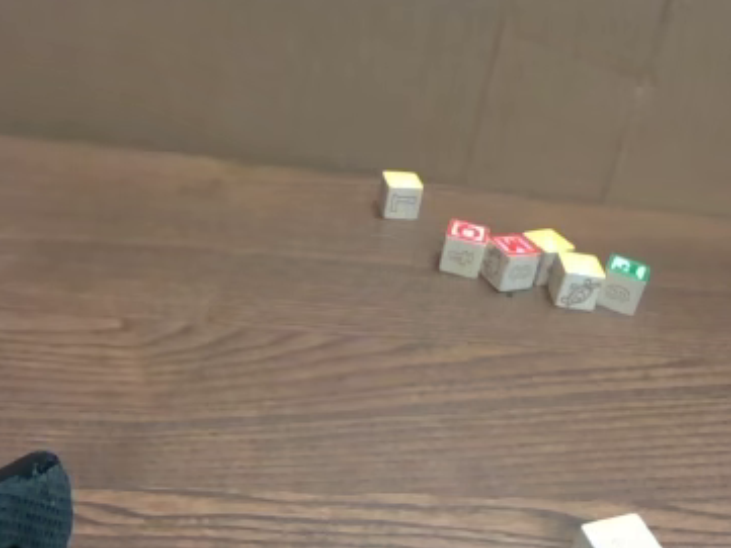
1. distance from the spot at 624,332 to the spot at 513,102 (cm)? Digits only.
25.2
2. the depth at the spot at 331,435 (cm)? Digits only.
33.2
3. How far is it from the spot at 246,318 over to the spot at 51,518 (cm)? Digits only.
31.9
